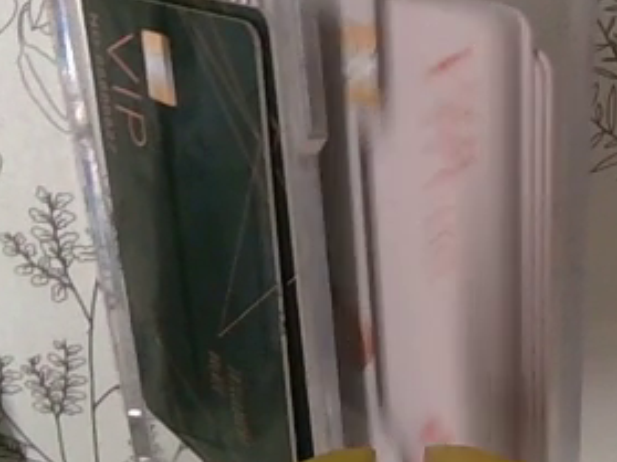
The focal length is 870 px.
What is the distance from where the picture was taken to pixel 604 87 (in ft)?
0.51

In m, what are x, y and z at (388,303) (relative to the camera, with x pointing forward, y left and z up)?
(0.126, -0.012, -0.010)

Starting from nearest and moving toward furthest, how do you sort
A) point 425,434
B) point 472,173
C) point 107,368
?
point 472,173 < point 425,434 < point 107,368

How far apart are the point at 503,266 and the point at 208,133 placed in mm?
45

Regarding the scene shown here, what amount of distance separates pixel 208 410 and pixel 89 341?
0.05 metres

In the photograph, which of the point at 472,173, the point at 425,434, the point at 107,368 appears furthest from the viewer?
the point at 107,368

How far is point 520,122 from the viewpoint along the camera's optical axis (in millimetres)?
106

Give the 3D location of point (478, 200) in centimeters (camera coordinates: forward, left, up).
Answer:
(11.2, -2.2, 0.4)

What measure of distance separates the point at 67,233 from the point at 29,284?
0.01 m

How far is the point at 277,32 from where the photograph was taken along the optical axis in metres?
0.11

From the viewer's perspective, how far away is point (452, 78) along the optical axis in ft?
0.35

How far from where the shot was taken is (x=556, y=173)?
0.358ft

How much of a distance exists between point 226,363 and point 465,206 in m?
0.05

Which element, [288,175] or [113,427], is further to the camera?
[113,427]

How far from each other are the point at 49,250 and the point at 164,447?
0.169 ft

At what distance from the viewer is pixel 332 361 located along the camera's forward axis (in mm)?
131

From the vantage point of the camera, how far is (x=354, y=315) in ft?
0.43

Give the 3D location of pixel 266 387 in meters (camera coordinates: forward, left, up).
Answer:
(0.134, 0.006, -0.024)

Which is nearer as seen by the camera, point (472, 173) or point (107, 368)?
point (472, 173)

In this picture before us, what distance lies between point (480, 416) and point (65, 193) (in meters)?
0.09

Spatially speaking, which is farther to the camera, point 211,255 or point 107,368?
point 107,368

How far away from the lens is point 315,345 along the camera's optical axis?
5.07 inches

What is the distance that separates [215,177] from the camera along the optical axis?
4.99 inches
